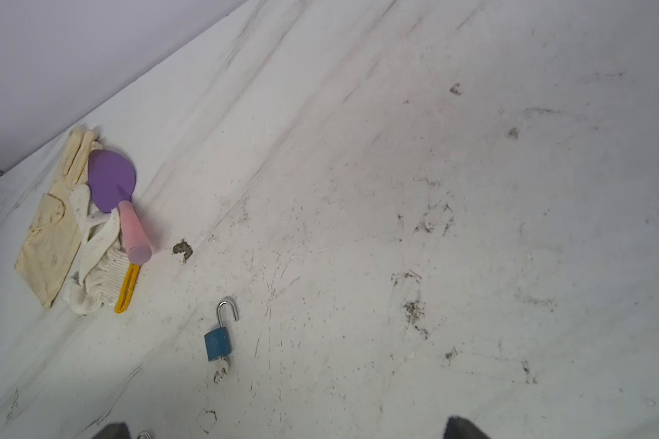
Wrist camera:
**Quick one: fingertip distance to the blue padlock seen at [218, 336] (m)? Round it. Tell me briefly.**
The separation between the fingertips and the blue padlock seen at [218, 336] measures 0.24 m.

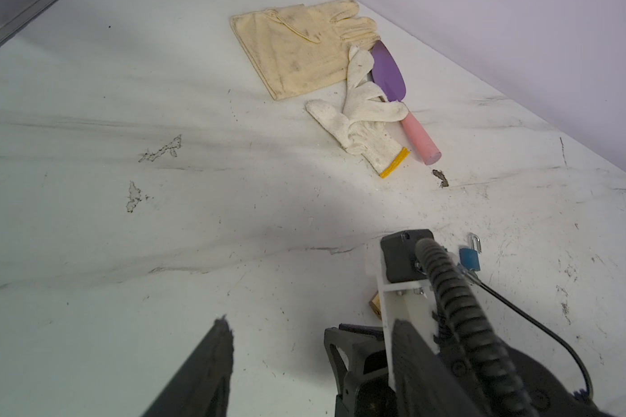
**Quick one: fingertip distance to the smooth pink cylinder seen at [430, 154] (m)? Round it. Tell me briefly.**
The separation between the fingertips and the smooth pink cylinder seen at [430, 154] measures 0.36 m.

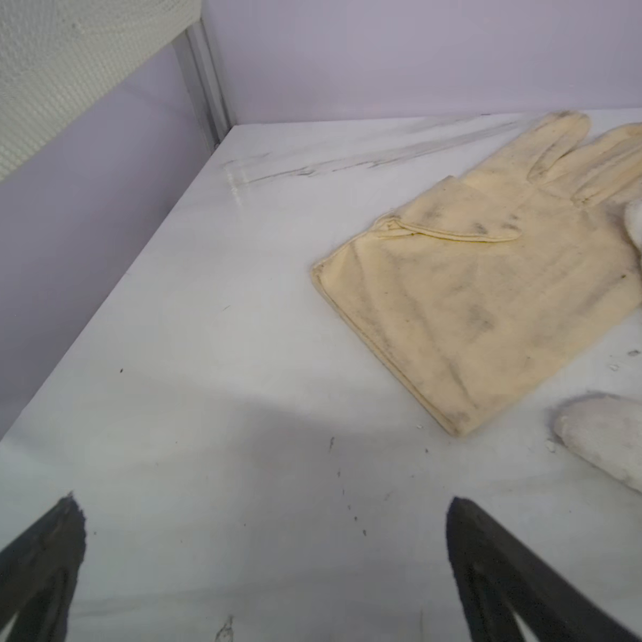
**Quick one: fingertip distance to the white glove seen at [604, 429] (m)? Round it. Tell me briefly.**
The separation between the fingertips and the white glove seen at [604, 429] measures 0.15 m.

